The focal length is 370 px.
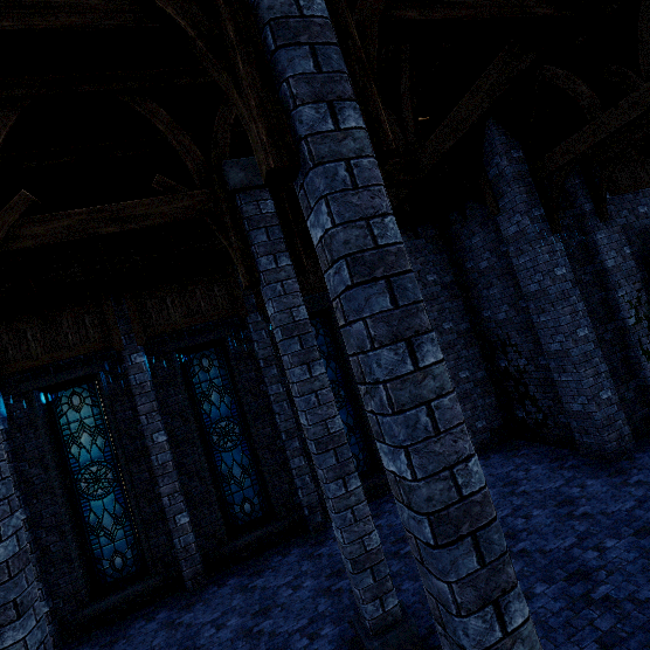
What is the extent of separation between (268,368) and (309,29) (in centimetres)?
804

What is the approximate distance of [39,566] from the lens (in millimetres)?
8069

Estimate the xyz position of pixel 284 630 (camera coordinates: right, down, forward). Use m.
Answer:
(-0.68, 5.15, 6.37)

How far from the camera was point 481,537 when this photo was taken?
224 centimetres

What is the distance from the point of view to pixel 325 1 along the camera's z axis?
2700 mm

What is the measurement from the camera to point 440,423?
229 cm

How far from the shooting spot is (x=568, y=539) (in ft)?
20.6

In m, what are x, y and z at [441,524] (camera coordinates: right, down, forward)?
(0.69, 1.17, 2.20)

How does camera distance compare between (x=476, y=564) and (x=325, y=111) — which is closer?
(x=476, y=564)

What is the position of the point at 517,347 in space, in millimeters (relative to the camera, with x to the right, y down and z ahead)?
(5346, 622, 10278)

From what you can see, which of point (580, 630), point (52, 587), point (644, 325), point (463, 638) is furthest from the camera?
point (644, 325)

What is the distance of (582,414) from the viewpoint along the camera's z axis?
8.56 metres

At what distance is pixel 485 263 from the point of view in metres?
10.5

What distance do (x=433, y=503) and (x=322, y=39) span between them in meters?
3.05

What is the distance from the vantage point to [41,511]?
27.5 feet

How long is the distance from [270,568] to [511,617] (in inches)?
302

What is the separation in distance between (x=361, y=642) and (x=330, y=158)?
6.05 metres

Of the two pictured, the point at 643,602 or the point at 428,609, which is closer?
the point at 643,602

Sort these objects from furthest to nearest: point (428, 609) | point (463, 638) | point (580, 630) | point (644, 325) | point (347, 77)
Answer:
point (644, 325) → point (428, 609) → point (580, 630) → point (347, 77) → point (463, 638)

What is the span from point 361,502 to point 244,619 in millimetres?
4085

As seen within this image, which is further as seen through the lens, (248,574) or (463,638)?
(248,574)

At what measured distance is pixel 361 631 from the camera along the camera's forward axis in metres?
5.09

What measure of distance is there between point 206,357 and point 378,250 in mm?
8400
